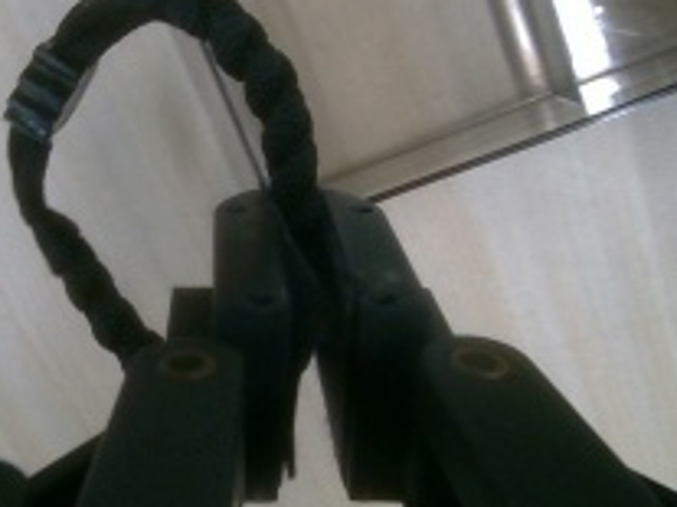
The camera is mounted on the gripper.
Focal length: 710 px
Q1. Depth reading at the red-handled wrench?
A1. Not in frame

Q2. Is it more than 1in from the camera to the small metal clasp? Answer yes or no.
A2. Yes

